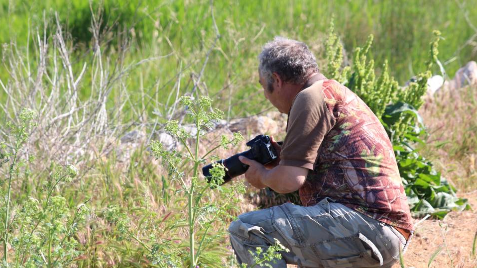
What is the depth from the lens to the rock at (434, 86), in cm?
1271.9
